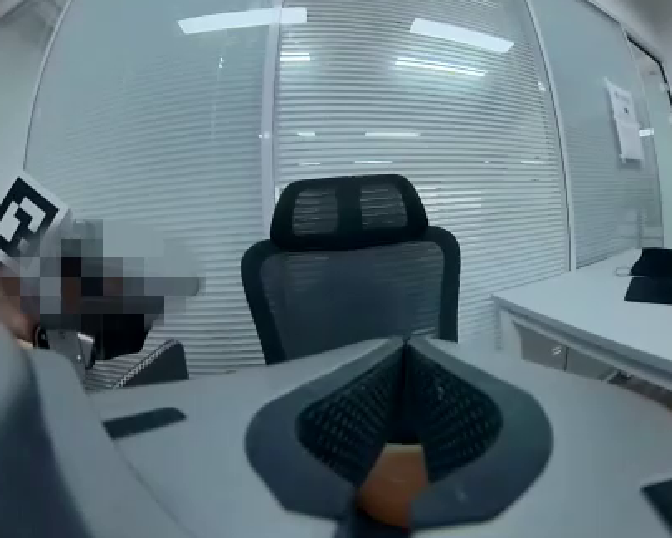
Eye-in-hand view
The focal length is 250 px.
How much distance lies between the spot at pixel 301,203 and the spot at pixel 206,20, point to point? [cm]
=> 73.5 cm.
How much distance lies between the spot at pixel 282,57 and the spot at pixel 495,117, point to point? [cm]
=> 74.3 cm.
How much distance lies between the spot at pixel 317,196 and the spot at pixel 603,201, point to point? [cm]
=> 125.2 cm.
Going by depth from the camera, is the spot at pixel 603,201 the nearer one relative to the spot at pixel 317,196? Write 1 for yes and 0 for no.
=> 0
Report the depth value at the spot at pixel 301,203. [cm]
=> 57.5 cm.
